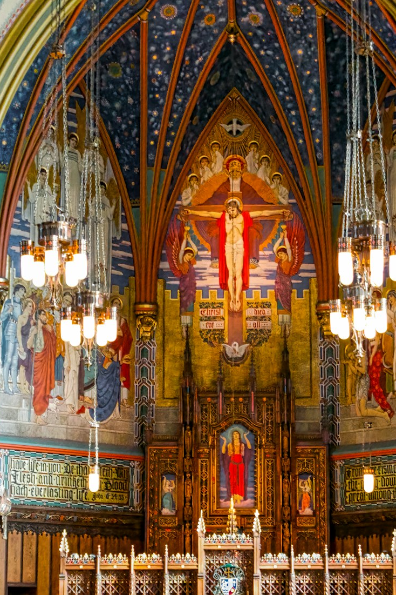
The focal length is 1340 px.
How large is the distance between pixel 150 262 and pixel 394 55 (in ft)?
24.2

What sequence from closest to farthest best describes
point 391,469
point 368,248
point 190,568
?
point 368,248 < point 190,568 < point 391,469

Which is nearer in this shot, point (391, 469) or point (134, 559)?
point (134, 559)

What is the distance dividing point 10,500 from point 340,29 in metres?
12.3

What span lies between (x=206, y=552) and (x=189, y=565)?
430 millimetres

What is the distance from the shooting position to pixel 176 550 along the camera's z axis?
28.5m

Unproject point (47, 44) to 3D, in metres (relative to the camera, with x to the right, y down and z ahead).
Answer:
(-3.02, -5.08, 26.89)

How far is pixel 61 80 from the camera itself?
28.5m

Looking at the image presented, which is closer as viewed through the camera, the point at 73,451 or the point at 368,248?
the point at 368,248

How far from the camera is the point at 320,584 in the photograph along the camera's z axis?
23.8 metres

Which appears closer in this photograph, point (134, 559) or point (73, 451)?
point (134, 559)

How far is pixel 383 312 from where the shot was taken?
19254 millimetres

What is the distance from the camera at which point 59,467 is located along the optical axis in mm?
28560

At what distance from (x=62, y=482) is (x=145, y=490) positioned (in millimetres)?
1890

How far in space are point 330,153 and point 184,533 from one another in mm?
9187

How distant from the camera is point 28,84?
27428 millimetres

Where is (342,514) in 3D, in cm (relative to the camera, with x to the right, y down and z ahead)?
(311, 466, 2875)

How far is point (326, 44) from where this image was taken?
29398 mm

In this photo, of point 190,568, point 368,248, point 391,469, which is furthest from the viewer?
point 391,469

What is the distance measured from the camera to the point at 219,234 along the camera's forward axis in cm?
3106

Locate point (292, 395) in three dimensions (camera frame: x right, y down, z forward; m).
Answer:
(2.09, 2.18, 29.60)

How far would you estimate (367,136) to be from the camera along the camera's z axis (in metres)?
30.0

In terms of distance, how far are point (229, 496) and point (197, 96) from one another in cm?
914
